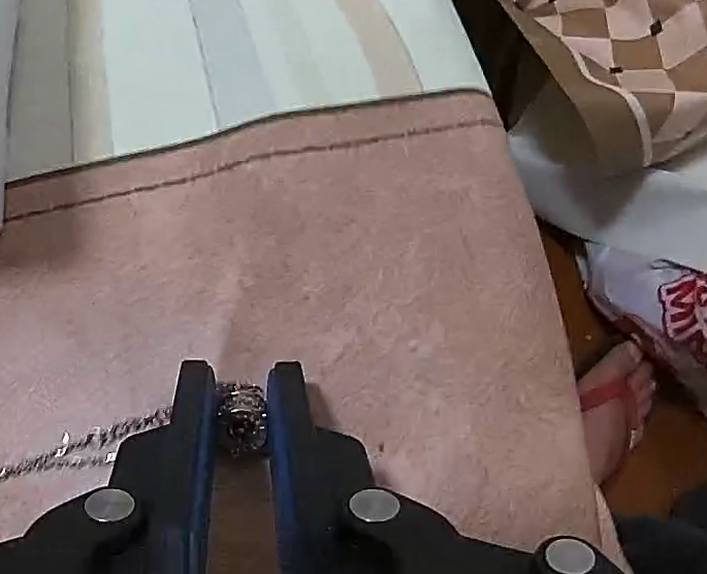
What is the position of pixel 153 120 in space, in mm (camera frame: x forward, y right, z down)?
(159, -53, -44)

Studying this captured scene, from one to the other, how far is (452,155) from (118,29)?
107 mm

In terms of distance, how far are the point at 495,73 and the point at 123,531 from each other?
0.618 meters

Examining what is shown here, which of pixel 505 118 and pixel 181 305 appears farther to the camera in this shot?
pixel 505 118

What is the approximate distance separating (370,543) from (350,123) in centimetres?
11.4

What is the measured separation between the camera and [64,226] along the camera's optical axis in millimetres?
145

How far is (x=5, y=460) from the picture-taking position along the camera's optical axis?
12.1 cm

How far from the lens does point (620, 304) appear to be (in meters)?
0.550

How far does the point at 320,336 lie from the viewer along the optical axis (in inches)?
5.51

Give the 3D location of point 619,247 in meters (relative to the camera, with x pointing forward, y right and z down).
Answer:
(0.562, 0.252, -0.031)

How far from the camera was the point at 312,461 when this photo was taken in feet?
0.318

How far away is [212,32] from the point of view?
0.568ft

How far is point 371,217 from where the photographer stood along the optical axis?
153mm

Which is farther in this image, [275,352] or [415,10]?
[415,10]

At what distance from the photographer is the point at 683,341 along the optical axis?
18.93 inches

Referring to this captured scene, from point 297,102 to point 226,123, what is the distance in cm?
2.0

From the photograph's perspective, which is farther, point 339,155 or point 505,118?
point 505,118

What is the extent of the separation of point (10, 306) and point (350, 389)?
0.268ft

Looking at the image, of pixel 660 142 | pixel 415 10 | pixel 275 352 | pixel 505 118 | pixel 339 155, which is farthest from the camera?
pixel 505 118

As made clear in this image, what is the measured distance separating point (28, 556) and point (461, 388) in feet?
0.316

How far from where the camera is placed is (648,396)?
0.560 m

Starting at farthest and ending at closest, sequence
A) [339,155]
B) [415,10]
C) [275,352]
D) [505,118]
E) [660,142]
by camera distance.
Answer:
[505,118] > [660,142] > [415,10] > [339,155] > [275,352]

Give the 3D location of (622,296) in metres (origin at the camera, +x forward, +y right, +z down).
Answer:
(0.548, 0.248, 0.014)
